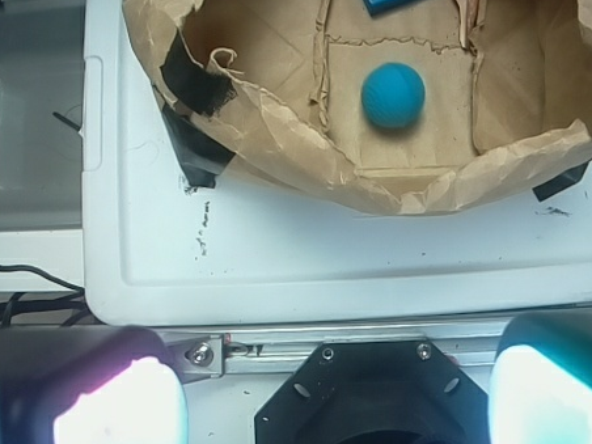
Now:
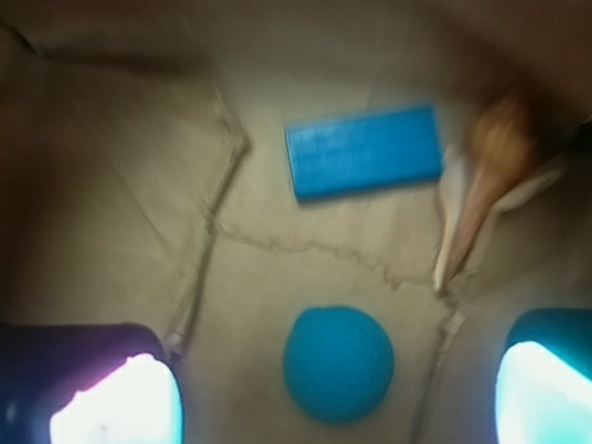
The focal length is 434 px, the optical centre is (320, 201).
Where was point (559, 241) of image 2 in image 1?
[530, 5]
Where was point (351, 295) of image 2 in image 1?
[414, 60]
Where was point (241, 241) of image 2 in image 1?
[343, 43]
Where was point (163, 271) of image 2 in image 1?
[302, 67]
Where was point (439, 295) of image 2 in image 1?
[466, 49]
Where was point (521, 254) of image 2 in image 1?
[509, 18]
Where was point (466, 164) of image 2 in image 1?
out of view
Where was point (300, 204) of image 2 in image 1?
[372, 17]
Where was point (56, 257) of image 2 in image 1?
[238, 73]
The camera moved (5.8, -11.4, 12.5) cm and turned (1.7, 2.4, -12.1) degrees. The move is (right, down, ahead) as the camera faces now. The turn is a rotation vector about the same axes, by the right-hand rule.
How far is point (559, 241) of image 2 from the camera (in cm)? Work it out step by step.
Same point in image 1: (530, 5)
Lens distortion: too large to triangulate
Estimated depth ≈ 18.2 cm
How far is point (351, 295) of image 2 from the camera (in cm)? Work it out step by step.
Same point in image 1: (414, 60)
Lens distortion: small
Corrected for the turn = (414, 60) rotated by (-1.7, -2.4, 12.1) degrees = (420, 96)
Disparity in y = 96 − 295 = -199 px
Pixels from centre = 96 − 201 = -105 px
Depth = (focal length × move down − pixels from centre × move ahead) / disparity = (434 × (-11.4) − (-105) × 12.5) / (-199) = (-4947.6 − (-1312.5)) / (-199) = -3635.1 / (-199) = 18.3 cm
